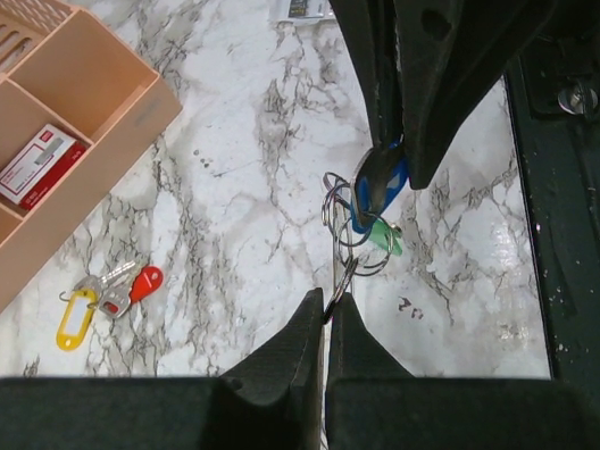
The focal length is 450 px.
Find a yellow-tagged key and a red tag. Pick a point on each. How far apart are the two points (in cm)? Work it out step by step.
Yellow-tagged key: pixel (78, 314), depth ≈ 34.7 cm
Red tag: pixel (147, 283), depth ≈ 35.1 cm
Difference in the image plane ≈ 5.8 cm
Depth difference = 35.1 - 34.7 = 0.4 cm
Total distance = √(difference in the image plane² + depth difference²) = √(5.8² + 0.4²) = 5.8 cm
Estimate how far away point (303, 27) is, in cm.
44.0
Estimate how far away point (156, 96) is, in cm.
38.7
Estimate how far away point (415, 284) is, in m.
0.323
